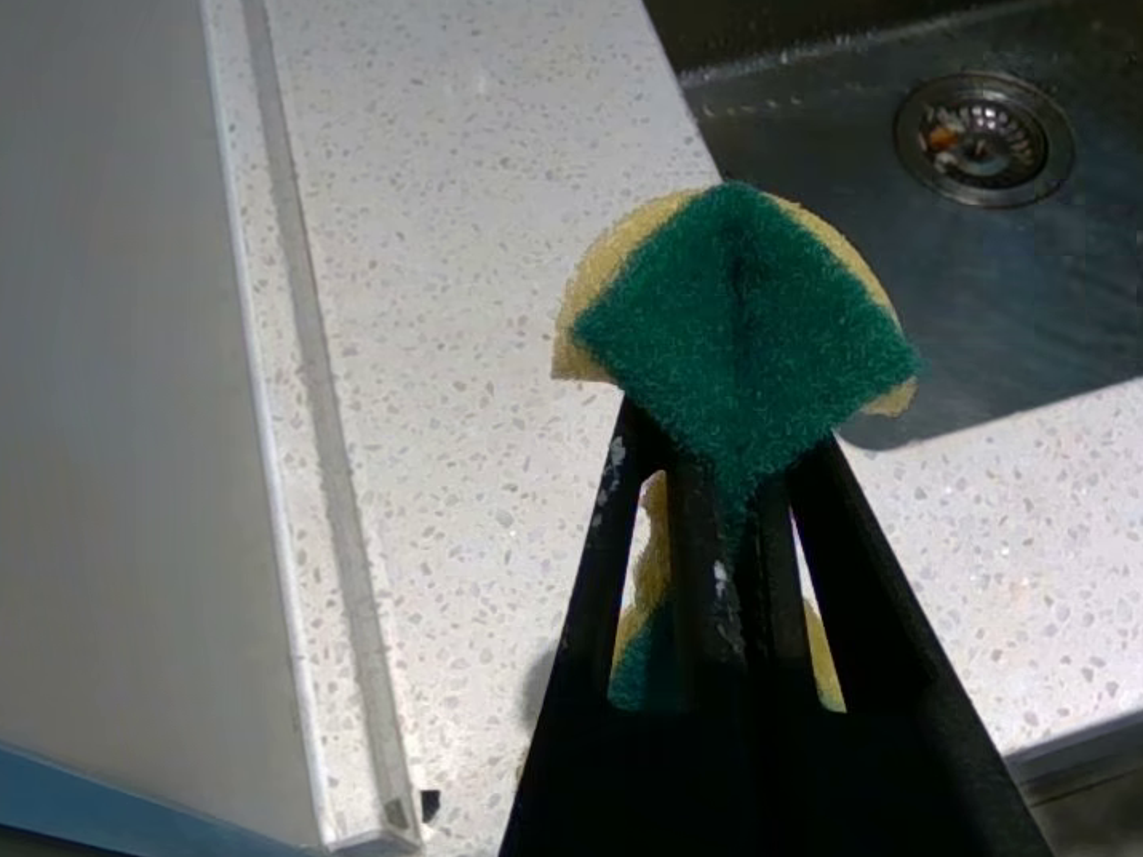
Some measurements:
> How far does the sink drain seen at x=983, y=136 lie from the point of view of this shot (centimetres)? No need to be exact. Leave out the unit.
70
> I need the width of the sink drain seen at x=983, y=136. Measure in centimetres. No need to be exact. Leave out the unit.
12
